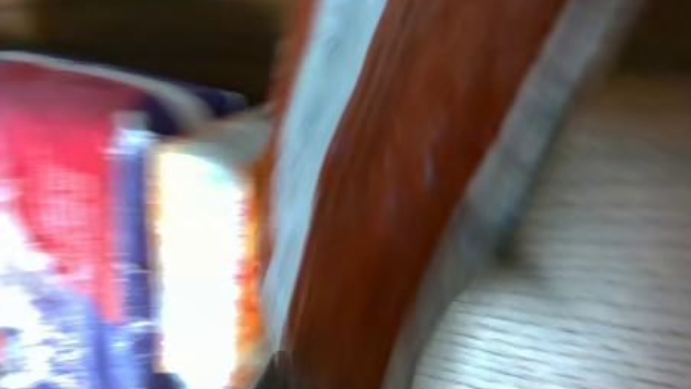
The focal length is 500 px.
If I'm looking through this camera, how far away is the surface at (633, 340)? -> It's roughly 128 mm from the lens.
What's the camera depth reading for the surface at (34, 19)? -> Maybe 195 mm.
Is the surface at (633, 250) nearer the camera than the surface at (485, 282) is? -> yes
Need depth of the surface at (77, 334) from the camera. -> Roughly 142 mm.
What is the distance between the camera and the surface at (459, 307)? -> Maybe 148 mm.
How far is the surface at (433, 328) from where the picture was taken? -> Its depth is about 155 mm.
